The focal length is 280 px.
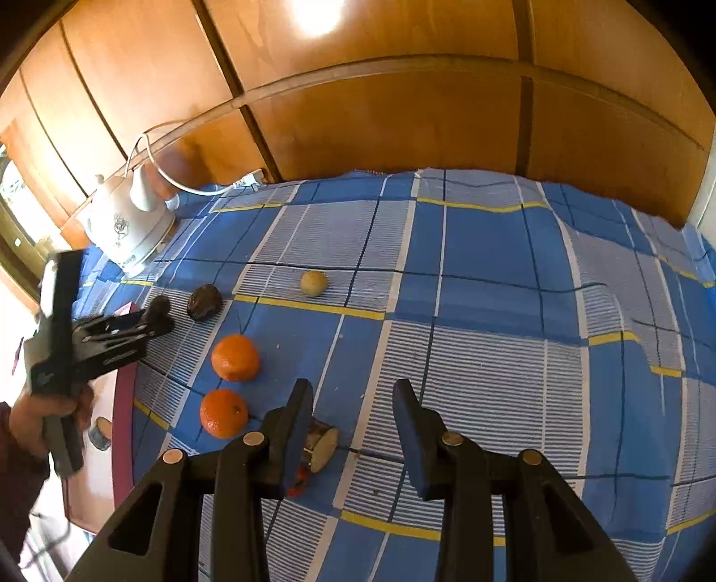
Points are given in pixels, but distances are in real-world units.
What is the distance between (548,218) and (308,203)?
287mm

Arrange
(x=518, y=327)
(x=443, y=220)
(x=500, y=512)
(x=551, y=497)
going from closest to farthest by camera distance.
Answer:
(x=551, y=497) → (x=500, y=512) → (x=518, y=327) → (x=443, y=220)

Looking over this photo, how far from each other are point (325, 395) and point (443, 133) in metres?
0.335

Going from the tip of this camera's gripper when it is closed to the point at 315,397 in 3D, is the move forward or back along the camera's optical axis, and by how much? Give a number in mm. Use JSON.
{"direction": "forward", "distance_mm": 69}

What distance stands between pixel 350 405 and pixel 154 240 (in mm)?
426

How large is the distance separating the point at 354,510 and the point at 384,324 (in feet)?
0.464

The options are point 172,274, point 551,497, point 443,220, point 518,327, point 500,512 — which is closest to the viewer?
point 551,497

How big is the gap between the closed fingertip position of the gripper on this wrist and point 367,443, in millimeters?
67

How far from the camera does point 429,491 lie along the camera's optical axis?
0.203ft

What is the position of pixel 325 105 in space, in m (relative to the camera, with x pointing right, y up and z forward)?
(-0.037, 0.276, 0.289)

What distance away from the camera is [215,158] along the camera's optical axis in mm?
391

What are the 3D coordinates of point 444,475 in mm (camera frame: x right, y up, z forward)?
(25, -45, 64)

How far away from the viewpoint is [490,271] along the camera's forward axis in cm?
22.1

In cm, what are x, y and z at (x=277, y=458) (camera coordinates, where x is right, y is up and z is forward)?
(-2.2, -4.2, 7.0)

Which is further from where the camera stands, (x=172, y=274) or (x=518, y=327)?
(x=172, y=274)

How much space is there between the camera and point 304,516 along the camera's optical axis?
148 mm

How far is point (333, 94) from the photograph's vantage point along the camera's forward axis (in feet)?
0.893

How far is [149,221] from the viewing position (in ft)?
1.143

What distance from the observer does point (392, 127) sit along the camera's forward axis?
29.8cm

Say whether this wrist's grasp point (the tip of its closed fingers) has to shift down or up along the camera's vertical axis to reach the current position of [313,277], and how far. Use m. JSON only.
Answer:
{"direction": "up", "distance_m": 0.068}

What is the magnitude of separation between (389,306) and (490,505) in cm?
18.7

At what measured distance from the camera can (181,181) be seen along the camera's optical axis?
449 millimetres

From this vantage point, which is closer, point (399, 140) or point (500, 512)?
point (500, 512)

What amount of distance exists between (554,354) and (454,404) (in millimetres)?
91

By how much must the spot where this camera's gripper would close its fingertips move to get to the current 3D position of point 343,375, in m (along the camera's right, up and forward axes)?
(-0.008, -0.011, 0.075)

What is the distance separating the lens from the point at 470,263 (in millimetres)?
230

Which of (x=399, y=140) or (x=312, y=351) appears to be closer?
(x=312, y=351)
